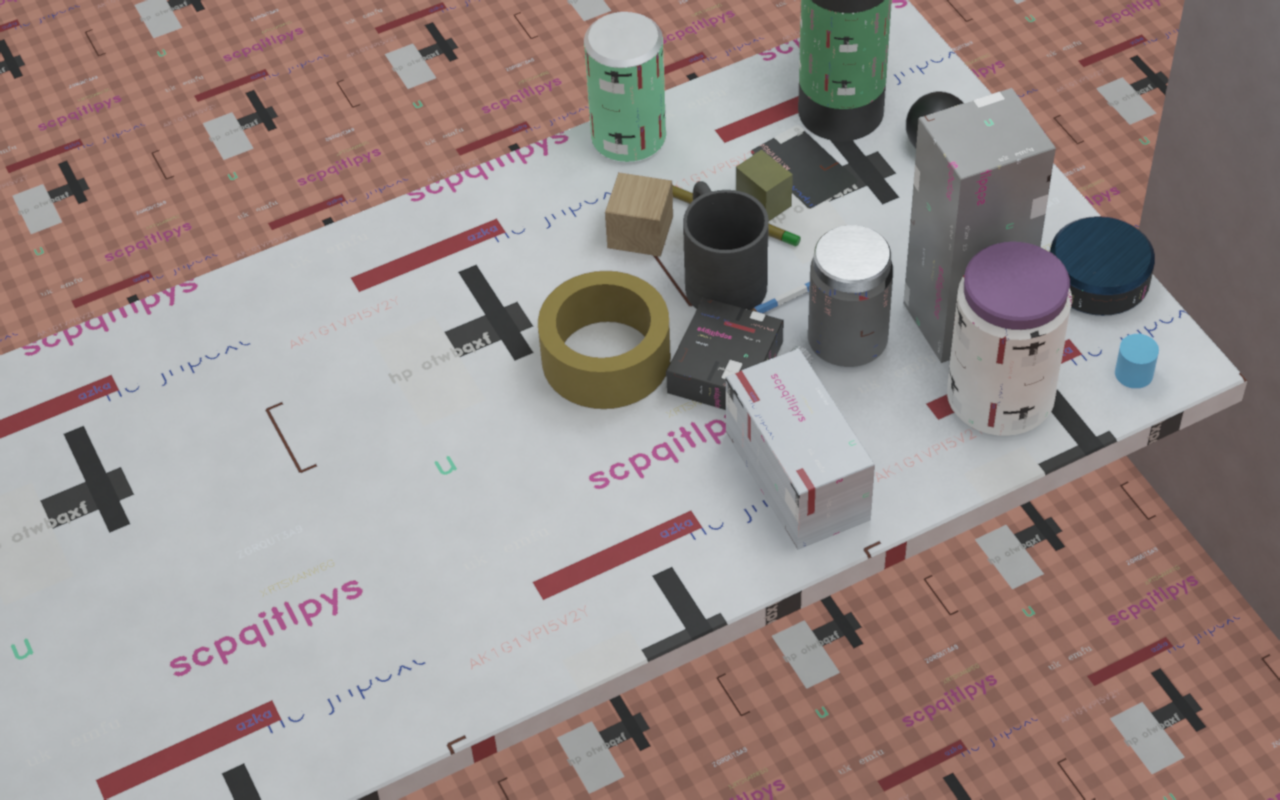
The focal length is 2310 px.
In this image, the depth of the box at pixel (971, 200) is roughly 1.71 meters.
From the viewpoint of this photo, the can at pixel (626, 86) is 1.93 meters away.
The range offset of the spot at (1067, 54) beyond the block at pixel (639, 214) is 1.43 meters.
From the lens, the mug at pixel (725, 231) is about 1.91 meters away.
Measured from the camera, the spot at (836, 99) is 1.98 meters away.
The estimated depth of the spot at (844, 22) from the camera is 1.90 meters.
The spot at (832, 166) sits 2.00 meters from the camera.
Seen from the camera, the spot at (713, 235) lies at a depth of 1.91 meters.
